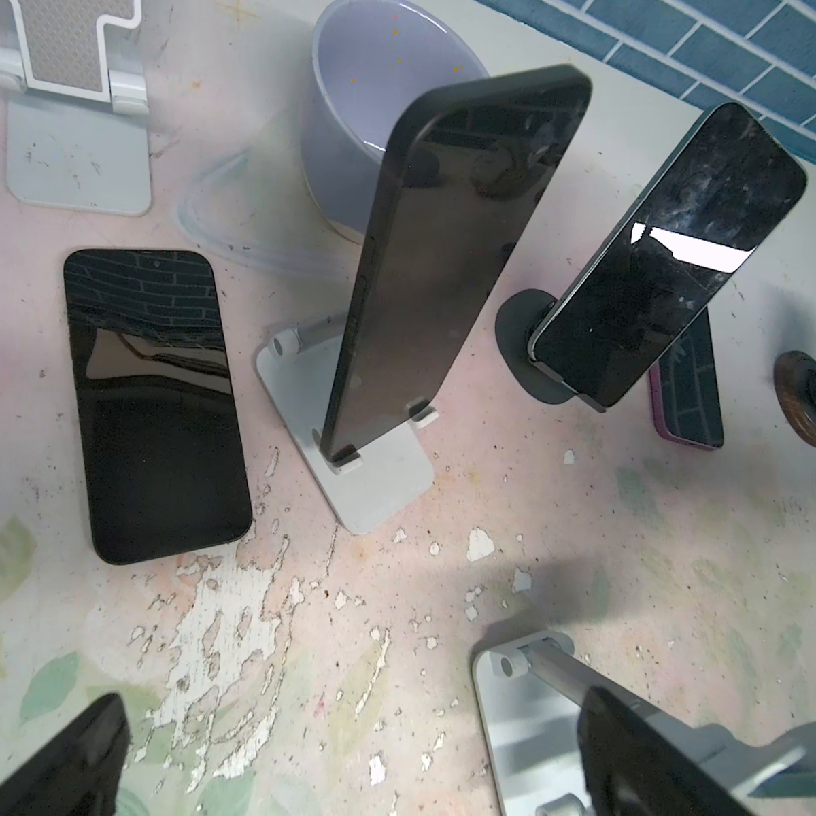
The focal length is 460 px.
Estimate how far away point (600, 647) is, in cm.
29.6
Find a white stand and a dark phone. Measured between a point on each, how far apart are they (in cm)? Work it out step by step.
White stand: at (387, 474), depth: about 26.2 cm
Dark phone: at (478, 143), depth: about 11.3 cm
Difference across the image: about 8.6 cm
Depth difference = 26.2 - 11.3 = 14.9 cm
Straight-line distance = sqrt(difference across the image^2 + depth difference^2) = sqrt(8.6^2 + 14.9^2) = 17.2 cm
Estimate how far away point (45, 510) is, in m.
0.206
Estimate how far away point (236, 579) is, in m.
0.228
